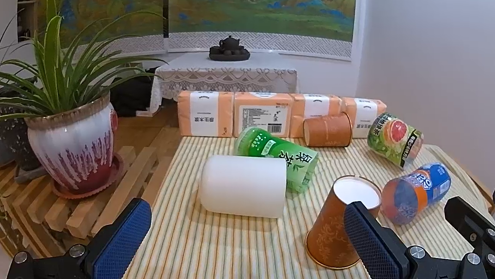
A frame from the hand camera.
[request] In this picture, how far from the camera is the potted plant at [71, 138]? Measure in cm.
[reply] approx. 25 cm
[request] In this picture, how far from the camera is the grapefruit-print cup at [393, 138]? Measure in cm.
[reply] approx. 37 cm
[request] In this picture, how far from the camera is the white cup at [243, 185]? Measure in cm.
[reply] approx. 25 cm
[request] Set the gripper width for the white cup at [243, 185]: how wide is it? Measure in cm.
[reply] approx. 9 cm
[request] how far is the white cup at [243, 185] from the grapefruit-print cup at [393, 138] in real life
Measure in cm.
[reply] approx. 30 cm
